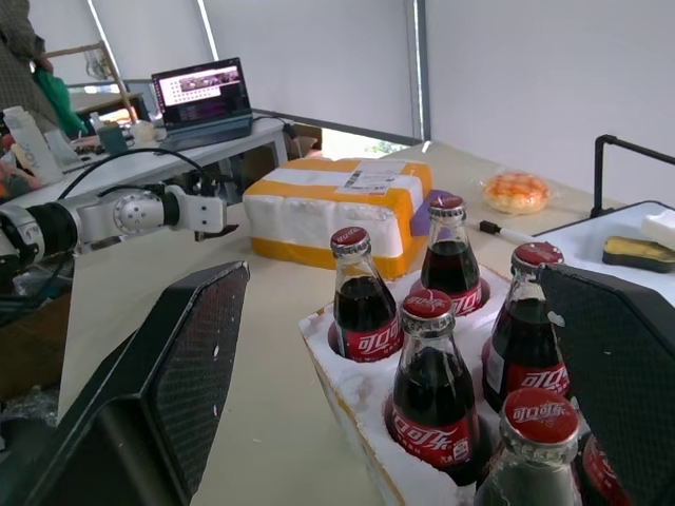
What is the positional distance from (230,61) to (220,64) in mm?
35

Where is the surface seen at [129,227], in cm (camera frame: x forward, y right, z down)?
(47.6, -23.5, -2.8)

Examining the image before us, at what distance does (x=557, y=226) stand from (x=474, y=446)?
0.419 m

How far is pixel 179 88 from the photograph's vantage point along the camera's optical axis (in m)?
1.459

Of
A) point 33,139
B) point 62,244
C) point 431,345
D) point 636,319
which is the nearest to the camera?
point 636,319

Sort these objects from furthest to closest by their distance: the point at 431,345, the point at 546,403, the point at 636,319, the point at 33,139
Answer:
the point at 33,139 → the point at 431,345 → the point at 546,403 → the point at 636,319

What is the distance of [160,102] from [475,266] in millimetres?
1466

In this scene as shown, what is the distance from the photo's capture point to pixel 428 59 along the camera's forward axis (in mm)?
1085

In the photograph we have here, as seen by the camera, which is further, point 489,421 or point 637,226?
point 637,226

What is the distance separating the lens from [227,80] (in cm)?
148.2

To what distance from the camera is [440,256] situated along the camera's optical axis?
309 millimetres

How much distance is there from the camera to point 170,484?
0.065m

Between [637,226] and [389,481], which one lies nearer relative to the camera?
[389,481]

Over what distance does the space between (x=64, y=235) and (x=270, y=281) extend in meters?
0.241

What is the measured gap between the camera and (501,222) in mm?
586

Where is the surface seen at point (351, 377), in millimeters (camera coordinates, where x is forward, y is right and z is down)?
(276, 12, 83)

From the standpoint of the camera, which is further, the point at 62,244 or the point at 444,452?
the point at 62,244

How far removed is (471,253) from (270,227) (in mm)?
326

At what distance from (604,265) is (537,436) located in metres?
0.414

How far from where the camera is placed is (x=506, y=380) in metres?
0.252

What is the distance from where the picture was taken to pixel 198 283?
0.076 metres

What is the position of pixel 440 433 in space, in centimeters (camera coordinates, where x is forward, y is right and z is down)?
(21.9, 5.6, 9.6)

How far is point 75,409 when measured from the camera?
0.054m
